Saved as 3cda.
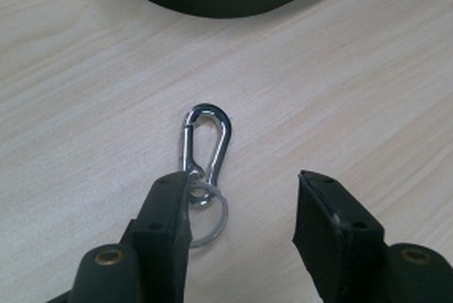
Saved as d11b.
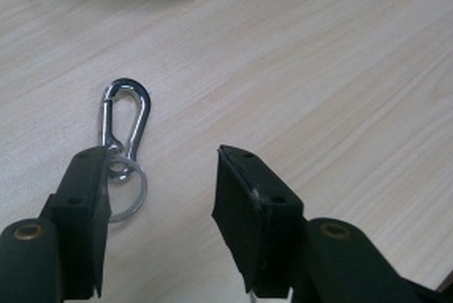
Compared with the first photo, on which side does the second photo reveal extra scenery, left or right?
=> right
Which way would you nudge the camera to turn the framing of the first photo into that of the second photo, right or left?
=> right
